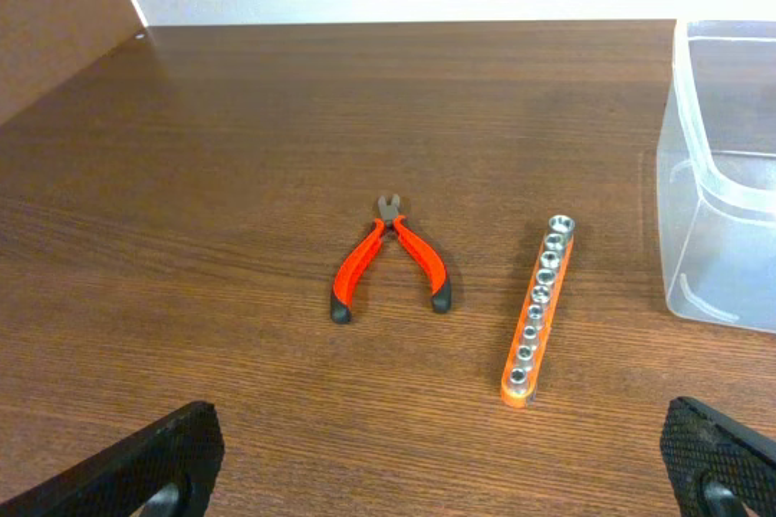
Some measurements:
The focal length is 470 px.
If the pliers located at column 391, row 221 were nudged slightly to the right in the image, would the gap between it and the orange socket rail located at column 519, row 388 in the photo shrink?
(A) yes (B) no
(A)
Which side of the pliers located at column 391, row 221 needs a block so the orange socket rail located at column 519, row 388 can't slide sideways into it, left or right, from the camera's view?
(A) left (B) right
(B)
